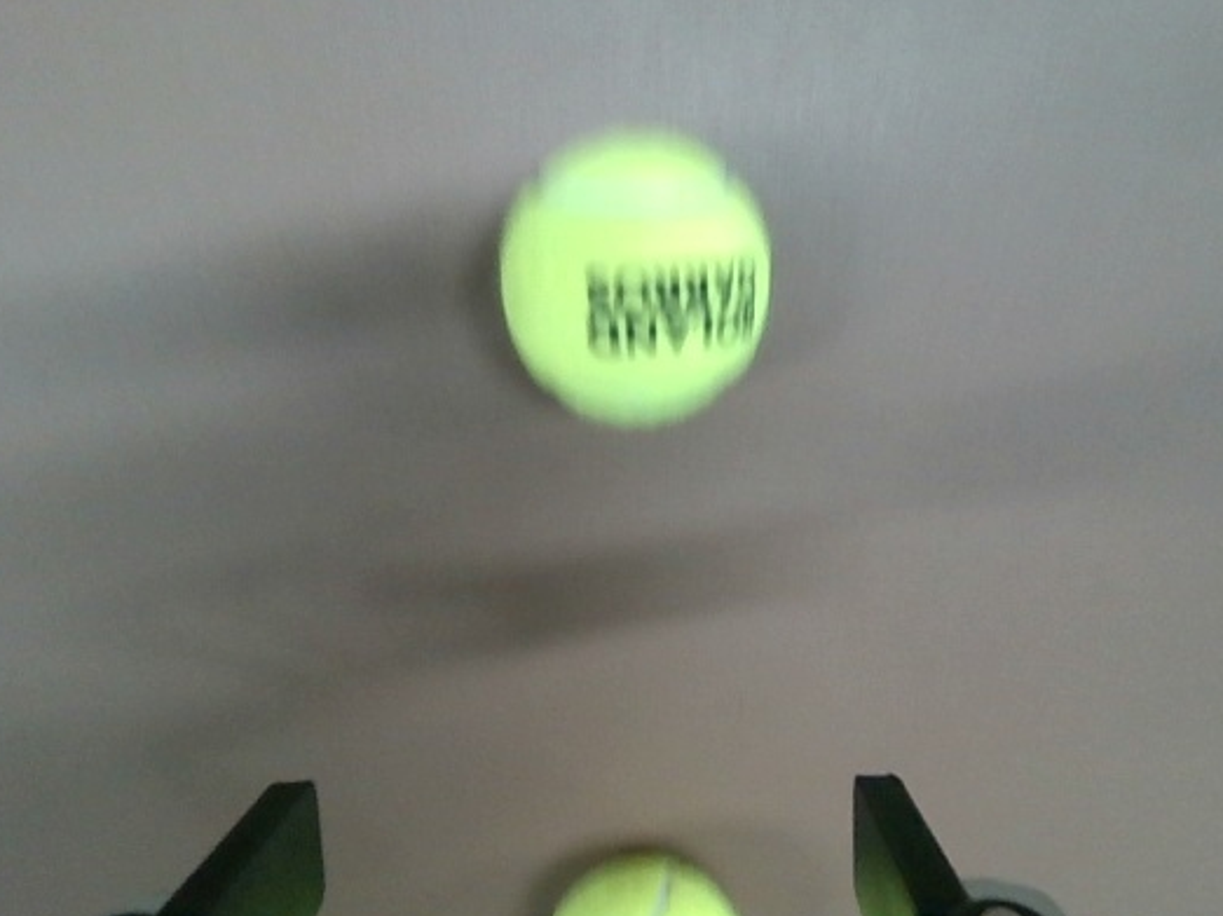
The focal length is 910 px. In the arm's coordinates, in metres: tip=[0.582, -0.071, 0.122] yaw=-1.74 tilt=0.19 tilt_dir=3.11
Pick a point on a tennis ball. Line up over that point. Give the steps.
Tennis ball: at (633, 244)
Spot straight below the gripper: (596, 539)
Error right in the image ~ 0.012 m
Error up in the image ~ 0.092 m
Image right, in the arm's axes = (cos(yaw), sin(yaw)) = (cos(-1.74), sin(-1.74)) = (-0.168, -0.986)
Image up, in the arm's axes = (-sin(yaw), cos(yaw)) = (0.986, -0.168)
Move = error right * image right + error up * image up = 0.012 * (-0.168, -0.986) + 0.092 * (0.986, -0.168) = (0.089, -0.027) m
New position = tip + move = (0.582, -0.071) + (0.089, -0.027) = (0.671, -0.098) m
Length of the move = sqrt(0.089**2 + (-0.027)**2) = 0.093 m
Lined up before moving (within 0.02 m)? 0.093 >= 0.02, so no
